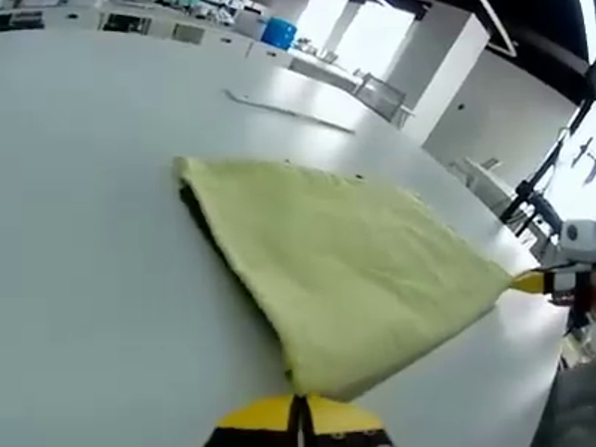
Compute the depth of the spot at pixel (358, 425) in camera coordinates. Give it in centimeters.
8.5
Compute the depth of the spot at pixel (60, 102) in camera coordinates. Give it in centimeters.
25.8
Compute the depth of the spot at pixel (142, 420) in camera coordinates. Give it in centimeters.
9.4
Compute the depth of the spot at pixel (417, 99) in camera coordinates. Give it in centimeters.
401.2
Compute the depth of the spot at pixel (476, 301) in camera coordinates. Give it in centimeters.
28.7
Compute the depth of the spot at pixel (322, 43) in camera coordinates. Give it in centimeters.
599.1
